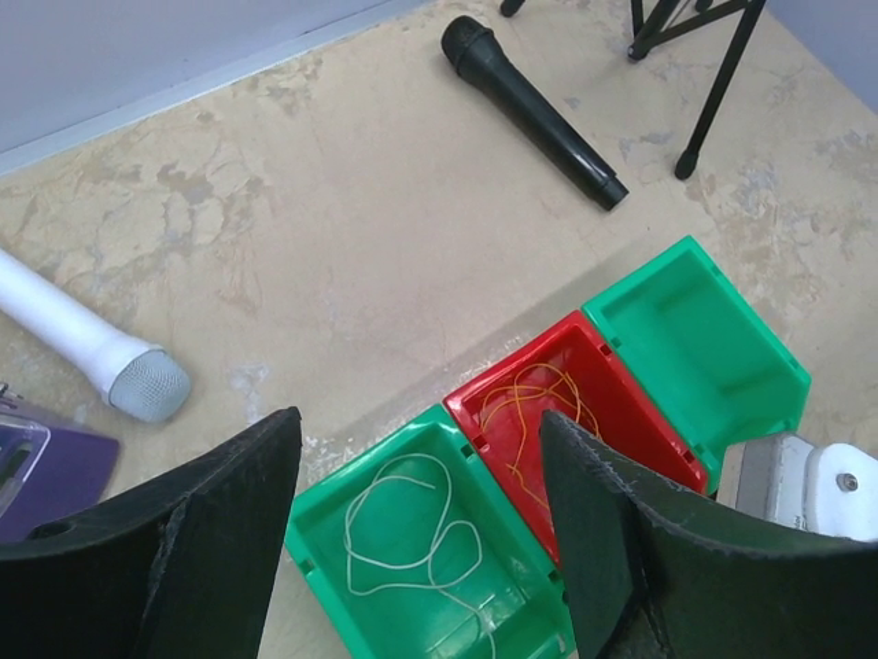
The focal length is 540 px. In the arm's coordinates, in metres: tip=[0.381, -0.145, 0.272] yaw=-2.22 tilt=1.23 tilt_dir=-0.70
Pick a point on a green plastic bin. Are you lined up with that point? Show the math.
Green plastic bin: pixel (516, 589)
Going straight down, the gripper lands at: (379, 500)
Offset right in the image ~ 0.098 m
Offset up in the image ~ -0.060 m
Image right, in the arm's axes = (cos(yaw), sin(yaw)) = (cos(-2.22), sin(-2.22)) = (-0.605, -0.797)
Image up, in the arm's axes = (-sin(yaw), cos(yaw)) = (0.797, -0.605)
Move = offset right * image right + offset up * image up = 0.098 * (-0.605, -0.797) + (-0.060) * (0.797, -0.605) = (-0.107, -0.042) m
Target = tip + move = (0.381, -0.145) + (-0.107, -0.042) = (0.274, -0.187) m
Distance to move = sqrt((-0.107)**2 + (-0.042)**2) = 0.115 m
Lined up (within 0.02 m)? 0.115 >= 0.02, so no
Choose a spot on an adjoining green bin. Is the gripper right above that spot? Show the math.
Adjoining green bin: pixel (705, 357)
Going straight down, the gripper lands at: (379, 500)
Offset right in the image ~ 0.271 m
Offset up in the image ~ 0.118 m
Image right, in the arm's axes = (cos(yaw), sin(yaw)) = (cos(-2.22), sin(-2.22)) = (-0.605, -0.797)
Image up, in the arm's axes = (-sin(yaw), cos(yaw)) = (0.797, -0.605)
Move = offset right * image right + offset up * image up = 0.271 * (-0.605, -0.797) + 0.118 * (0.797, -0.605) = (-0.070, -0.287) m
Target = tip + move = (0.381, -0.145) + (-0.070, -0.287) = (0.311, -0.432) m
Distance to move = sqrt((-0.070)**2 + (-0.287)**2) = 0.295 m
Lined up (within 0.02 m)? 0.295 >= 0.02, so no
